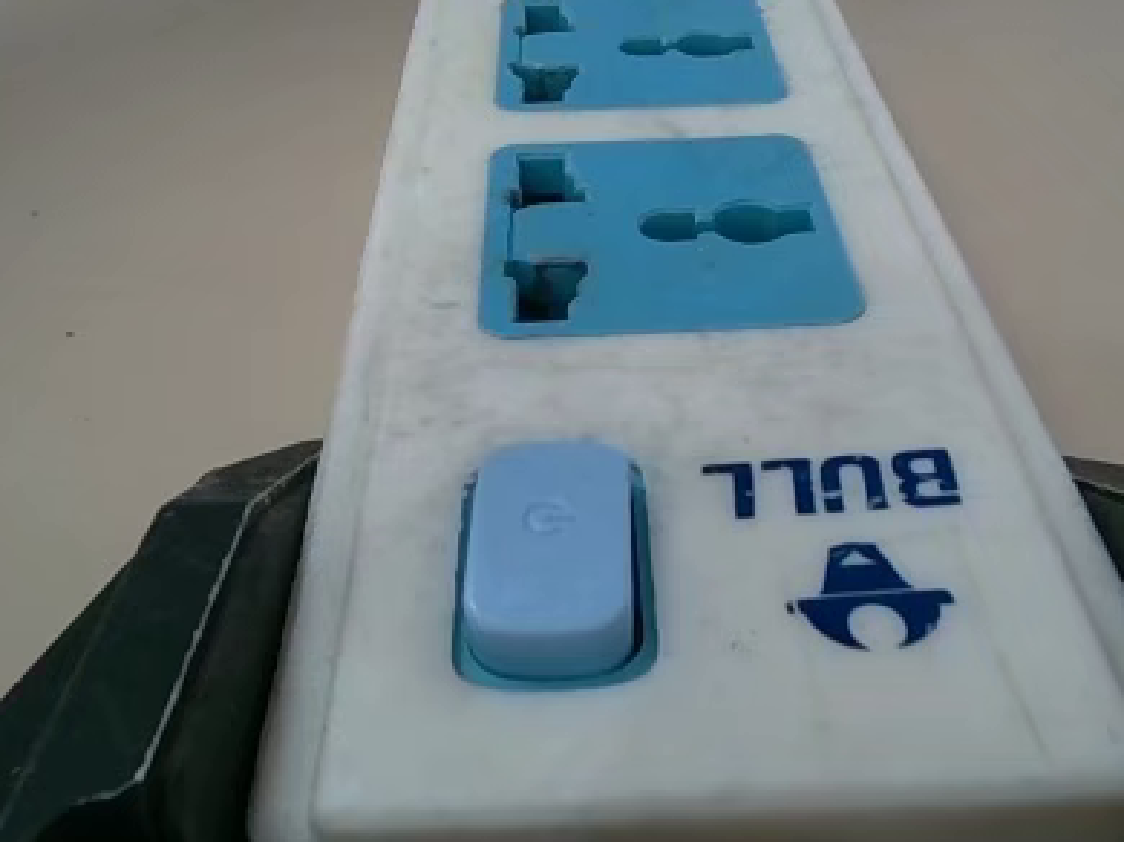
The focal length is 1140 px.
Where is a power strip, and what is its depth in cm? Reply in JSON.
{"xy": [719, 632], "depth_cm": 6.9}
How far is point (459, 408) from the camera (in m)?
0.084
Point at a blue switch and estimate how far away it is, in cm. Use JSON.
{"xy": [546, 589], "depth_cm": 6.9}
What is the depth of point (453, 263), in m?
0.099
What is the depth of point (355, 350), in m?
0.090
